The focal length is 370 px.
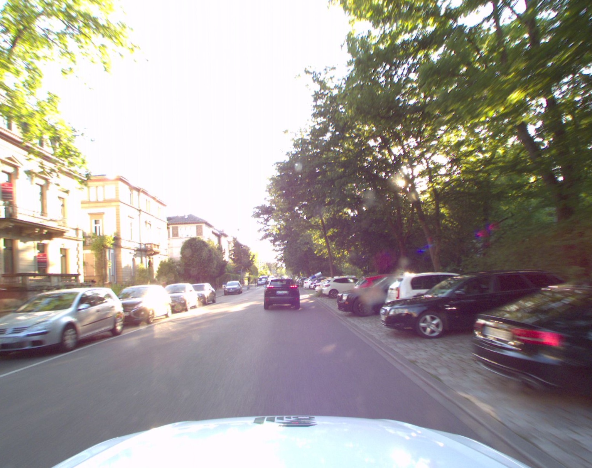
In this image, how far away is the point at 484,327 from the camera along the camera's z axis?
15.9 ft

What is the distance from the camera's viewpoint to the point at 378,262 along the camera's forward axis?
28.6 meters

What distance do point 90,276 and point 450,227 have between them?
3294 centimetres

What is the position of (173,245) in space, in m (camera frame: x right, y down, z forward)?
(-25.29, 2.50, 75.82)

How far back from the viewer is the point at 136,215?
43.3 m

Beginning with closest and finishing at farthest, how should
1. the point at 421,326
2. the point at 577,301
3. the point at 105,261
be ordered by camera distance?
1. the point at 577,301
2. the point at 421,326
3. the point at 105,261

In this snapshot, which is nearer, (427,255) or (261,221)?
(427,255)

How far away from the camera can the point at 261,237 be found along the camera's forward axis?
5595 cm

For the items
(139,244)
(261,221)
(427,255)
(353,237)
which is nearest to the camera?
(427,255)

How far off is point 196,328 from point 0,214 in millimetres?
18170

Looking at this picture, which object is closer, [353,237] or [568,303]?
[568,303]

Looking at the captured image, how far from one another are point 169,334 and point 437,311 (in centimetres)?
656

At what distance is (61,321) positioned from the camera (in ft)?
26.6

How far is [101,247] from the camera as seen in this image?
1415 inches

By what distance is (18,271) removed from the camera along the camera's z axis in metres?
22.0

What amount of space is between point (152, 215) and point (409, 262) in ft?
115

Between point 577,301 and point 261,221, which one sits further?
point 261,221

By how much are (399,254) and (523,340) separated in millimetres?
25670

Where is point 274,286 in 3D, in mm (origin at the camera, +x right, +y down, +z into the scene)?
(-1047, 2444, 17354)

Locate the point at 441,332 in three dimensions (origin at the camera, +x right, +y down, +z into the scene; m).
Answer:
(3.46, 2.35, 8.91)

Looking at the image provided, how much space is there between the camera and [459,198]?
18.7 m

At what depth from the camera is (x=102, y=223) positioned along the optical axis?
38597mm

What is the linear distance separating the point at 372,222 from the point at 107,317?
22.5m
